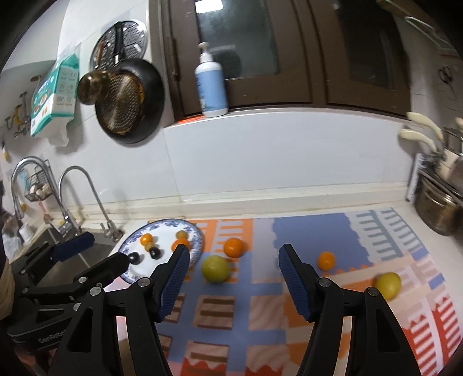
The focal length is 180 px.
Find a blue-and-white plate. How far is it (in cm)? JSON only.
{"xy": [163, 230], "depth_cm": 42.9}
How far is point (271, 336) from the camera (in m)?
0.188
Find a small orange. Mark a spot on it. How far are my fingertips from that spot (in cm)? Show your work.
Where the fingertips would meet: at (235, 248), depth ≈ 12.9 cm
Small orange: at (233, 247), depth ≈ 32.1 cm
Forward = object depth − fingertip depth = 32.1 − 12.9 = 19.2 cm
Right of the fingertips ≈ -0.2 cm
Down from the fingertips ≈ 5.3 cm
Total distance = √(forward² + right² + down²) = √(19.2² + (-0.2)² + 5.3²) = 19.9 cm
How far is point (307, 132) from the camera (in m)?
0.352
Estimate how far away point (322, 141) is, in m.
0.357
